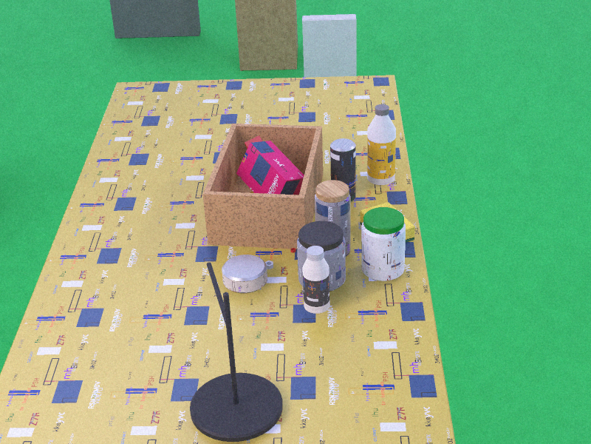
From the camera's point of view, is the bottle seen at (381, 147) more than 91cm away? (Y/N)
Y

What depth would a depth sensor at the camera report for the jar seen at (330, 246) in centimeters? No need to be exact.
approximately 176cm

Depth ordering question: the point at (363, 8) in front of the point at (500, 155) relative to the camera? (Y/N)
N

How far back from the lens is the point at (354, 192) in centimeters? No need to be exact.
approximately 207cm

The point at (287, 128) — depth in centimeters? No need to be exact.
approximately 212cm

How big is the depth gap between the point at (337, 158) and the point at (392, 428) in centimeters? No need to be exact.
approximately 50cm

What's the camera depth reading for the point at (207, 209) in centimeters? No need to be exact.
approximately 191cm

Could you tell me how far apart the jar seen at (330, 246) and the bottle seen at (381, 147) really are in centimeters? No need to be exact.
approximately 40cm

